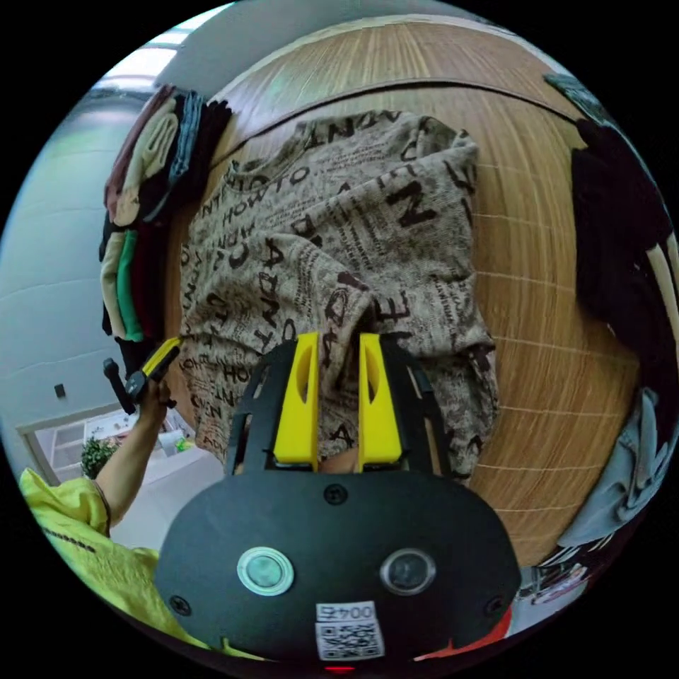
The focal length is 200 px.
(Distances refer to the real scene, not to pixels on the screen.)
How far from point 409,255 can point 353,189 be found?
0.100m

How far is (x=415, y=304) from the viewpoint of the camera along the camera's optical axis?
0.186m

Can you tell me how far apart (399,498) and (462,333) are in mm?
155

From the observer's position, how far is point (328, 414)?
267 millimetres

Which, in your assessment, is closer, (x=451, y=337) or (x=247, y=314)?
(x=451, y=337)

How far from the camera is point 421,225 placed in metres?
0.156

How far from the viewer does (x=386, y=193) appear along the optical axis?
0.161m

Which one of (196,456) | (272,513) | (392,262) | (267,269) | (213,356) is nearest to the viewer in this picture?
(272,513)

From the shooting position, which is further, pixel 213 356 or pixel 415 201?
pixel 213 356

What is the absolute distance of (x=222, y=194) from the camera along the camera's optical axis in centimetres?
32.8

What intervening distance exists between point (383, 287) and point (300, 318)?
0.109 metres

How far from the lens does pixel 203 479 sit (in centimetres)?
189.7

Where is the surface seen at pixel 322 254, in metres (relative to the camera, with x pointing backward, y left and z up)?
(-0.209, 0.023, 0.103)

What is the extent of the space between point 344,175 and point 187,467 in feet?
10.536

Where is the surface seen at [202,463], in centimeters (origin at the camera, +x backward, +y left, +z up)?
(-206.6, 195.8, -163.9)

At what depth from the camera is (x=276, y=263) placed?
249 millimetres

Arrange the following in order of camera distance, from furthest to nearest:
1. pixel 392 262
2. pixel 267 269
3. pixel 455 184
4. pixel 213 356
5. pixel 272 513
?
pixel 213 356 → pixel 267 269 → pixel 392 262 → pixel 455 184 → pixel 272 513

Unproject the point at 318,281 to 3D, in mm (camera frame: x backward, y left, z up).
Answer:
(-205, 26, 69)

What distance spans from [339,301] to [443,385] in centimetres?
13.6

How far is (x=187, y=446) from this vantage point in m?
2.267

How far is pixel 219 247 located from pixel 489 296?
462mm

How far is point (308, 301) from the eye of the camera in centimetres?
23.0

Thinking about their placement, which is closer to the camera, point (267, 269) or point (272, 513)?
point (272, 513)
